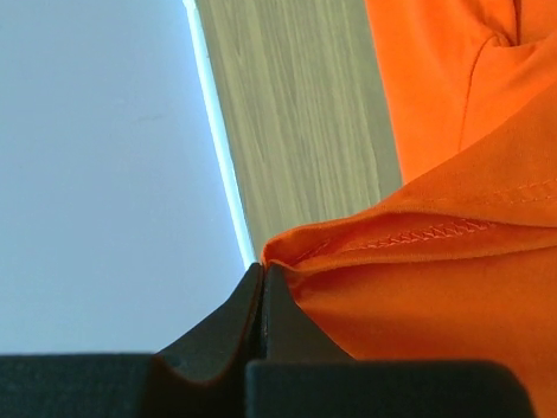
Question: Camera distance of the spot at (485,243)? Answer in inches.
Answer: That's 6.4 in.

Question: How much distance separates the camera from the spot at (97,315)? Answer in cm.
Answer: That's 51.2 cm.

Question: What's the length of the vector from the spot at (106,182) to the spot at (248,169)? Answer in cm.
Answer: Straight line: 15.2 cm.

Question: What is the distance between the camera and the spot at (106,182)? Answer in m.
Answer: 0.490 m, roughly.

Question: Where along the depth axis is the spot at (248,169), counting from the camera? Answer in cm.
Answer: Somewhere near 47.9 cm.

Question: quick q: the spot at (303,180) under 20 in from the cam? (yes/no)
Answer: Yes.

